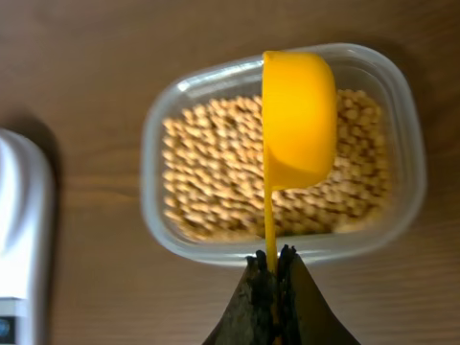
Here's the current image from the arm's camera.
tool tip to the bowl at (366, 72):
13.6 cm
tool tip to the bright yellow scoop at (300, 110):
6.3 cm
tool tip to the scale at (6, 248):
29.0 cm
